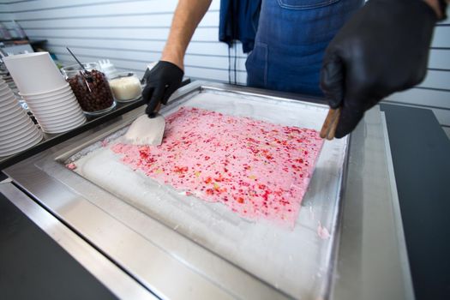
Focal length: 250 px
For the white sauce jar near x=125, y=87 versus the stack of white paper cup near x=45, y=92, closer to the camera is the stack of white paper cup.
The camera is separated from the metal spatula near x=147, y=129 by 577mm.
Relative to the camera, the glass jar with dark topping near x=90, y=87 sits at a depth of 625mm.
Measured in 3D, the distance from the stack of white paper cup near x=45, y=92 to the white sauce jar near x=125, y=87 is 212mm.
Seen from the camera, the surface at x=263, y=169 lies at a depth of 485mm.
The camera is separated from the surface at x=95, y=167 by 522mm.
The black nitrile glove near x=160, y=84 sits 597mm from the camera.
